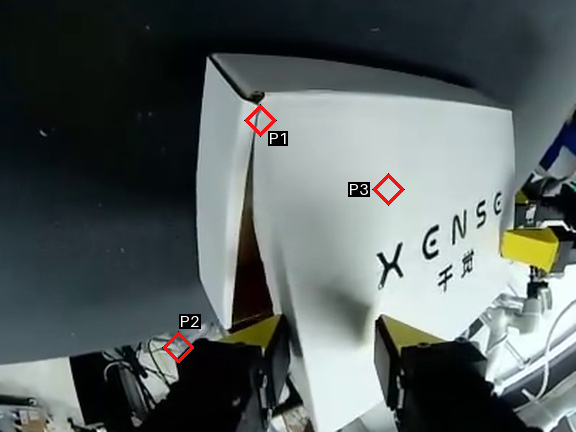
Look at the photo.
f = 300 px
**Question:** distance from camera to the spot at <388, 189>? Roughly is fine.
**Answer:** 11cm

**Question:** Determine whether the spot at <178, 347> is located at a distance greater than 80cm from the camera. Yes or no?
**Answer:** yes

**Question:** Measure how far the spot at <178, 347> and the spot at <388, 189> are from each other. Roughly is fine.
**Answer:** 111cm

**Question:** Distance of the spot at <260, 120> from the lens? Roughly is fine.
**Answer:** 8cm

